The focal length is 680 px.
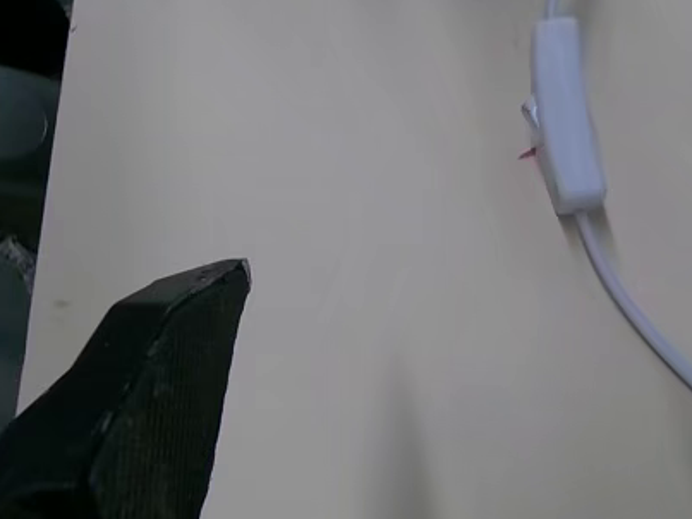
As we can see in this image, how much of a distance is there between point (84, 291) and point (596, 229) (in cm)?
16.1

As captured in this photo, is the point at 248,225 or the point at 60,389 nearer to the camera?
the point at 60,389

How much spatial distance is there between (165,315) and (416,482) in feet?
0.419

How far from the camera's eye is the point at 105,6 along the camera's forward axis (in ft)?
0.872

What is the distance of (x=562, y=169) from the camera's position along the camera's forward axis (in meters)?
0.190

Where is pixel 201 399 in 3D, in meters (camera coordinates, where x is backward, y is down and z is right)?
(-0.084, 0.017, -0.017)

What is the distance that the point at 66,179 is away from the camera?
240mm

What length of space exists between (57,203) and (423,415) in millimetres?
141

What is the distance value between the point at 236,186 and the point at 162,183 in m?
0.026

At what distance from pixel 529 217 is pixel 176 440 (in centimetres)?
15.3

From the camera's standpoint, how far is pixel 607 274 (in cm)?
19.4

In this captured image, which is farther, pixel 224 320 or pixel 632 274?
pixel 632 274

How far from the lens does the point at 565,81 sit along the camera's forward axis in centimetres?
19.6

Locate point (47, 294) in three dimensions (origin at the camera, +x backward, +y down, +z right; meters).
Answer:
(-0.225, 0.011, -0.094)

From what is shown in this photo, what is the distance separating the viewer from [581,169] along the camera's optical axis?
18.9 centimetres

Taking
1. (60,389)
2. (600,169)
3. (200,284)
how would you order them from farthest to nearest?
(600,169), (200,284), (60,389)

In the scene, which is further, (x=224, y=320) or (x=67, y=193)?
(x=67, y=193)

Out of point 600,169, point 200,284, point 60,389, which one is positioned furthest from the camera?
point 600,169

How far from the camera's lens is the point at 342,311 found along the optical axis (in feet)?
0.676

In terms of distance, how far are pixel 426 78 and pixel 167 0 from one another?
4.25 inches

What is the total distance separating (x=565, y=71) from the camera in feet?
0.645

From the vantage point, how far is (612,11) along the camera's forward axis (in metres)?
0.228

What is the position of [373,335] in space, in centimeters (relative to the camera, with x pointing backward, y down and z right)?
(-20.2, 2.2, 0.8)
